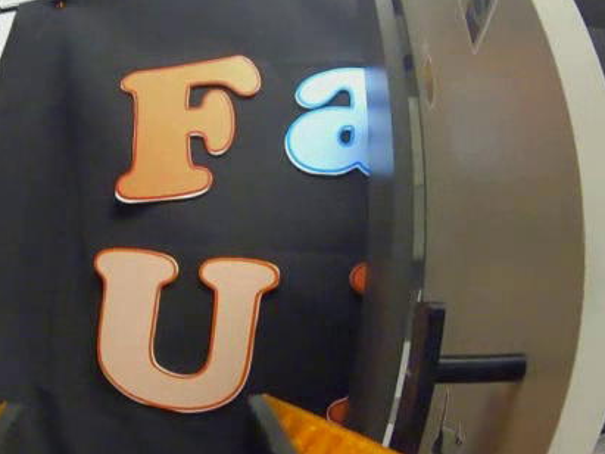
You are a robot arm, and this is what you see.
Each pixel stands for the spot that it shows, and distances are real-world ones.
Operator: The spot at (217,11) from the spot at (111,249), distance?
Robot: 63.4 centimeters.
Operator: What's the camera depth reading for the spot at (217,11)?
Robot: 93.5 centimeters.
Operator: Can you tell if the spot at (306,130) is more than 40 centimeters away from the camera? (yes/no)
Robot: Yes.
